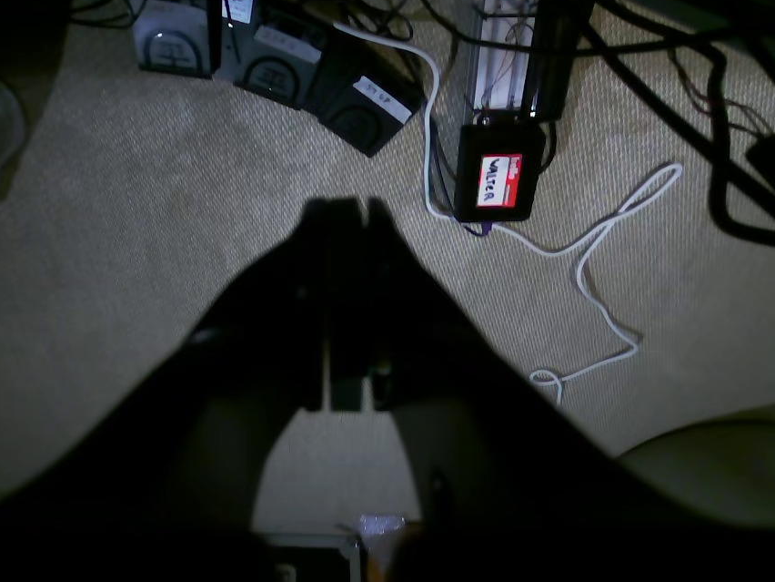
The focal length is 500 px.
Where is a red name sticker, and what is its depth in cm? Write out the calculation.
Location: (499, 180)
Edges: (495, 207), (502, 154)
Apparent size = √((502 − 495)² + (207 − 154)²) = 53 px
Physical size ≈ 7.8 cm
Depth = focal length × physical size ÷ apparent size = 500 × 7.8 ÷ 53 = 73.6 cm
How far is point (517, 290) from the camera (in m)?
0.931
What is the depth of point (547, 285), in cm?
92.4
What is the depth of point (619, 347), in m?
1.012
